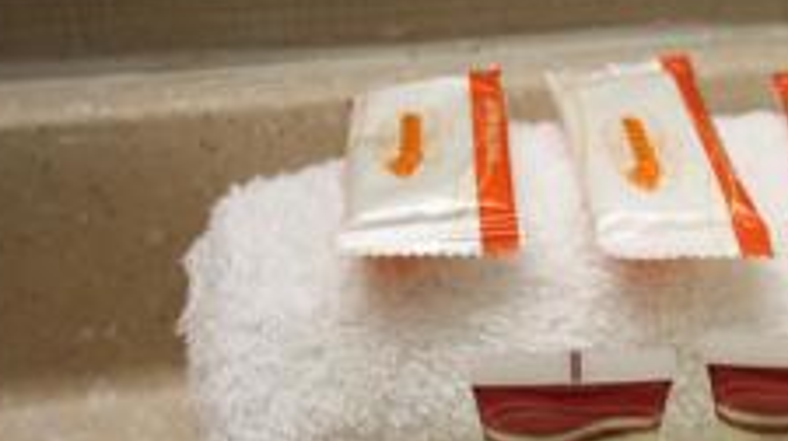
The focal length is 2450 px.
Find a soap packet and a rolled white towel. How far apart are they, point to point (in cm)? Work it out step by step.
Soap packet: at (656, 166), depth ≈ 62.1 cm
Rolled white towel: at (411, 337), depth ≈ 60.9 cm
Offset in the image plane ≈ 7.5 cm
Depth offset = 62.1 − 60.9 = 1.2 cm
Distance = √(offset in the image plane² + depth offset²) = √(7.5² + 1.2²) = 7.6 cm
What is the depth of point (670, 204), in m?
0.612
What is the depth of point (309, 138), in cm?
67.9
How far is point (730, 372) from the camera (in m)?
0.572
